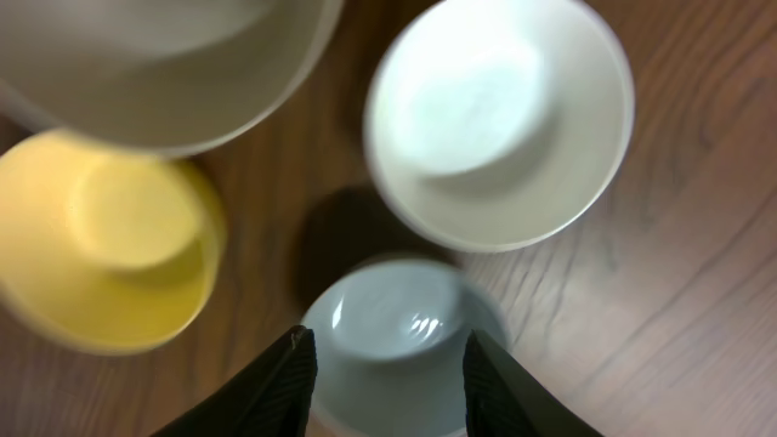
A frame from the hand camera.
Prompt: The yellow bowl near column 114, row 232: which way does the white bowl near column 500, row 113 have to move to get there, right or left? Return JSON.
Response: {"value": "left"}

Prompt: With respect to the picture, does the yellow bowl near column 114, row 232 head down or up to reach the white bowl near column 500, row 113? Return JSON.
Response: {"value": "up"}

